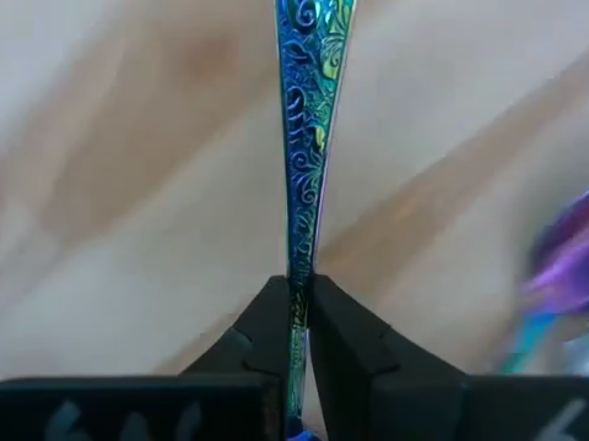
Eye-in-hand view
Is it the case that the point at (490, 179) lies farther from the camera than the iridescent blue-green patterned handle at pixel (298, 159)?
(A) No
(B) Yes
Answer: B
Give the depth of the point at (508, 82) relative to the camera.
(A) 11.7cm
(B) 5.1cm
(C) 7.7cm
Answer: A
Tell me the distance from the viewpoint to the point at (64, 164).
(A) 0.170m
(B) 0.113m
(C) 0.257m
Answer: B
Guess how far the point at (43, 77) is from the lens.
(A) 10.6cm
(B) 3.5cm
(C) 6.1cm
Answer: A
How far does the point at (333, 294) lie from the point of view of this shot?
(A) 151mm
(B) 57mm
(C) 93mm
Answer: C
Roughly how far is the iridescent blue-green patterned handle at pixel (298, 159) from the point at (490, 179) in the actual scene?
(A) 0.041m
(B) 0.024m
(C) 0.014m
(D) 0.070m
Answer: D
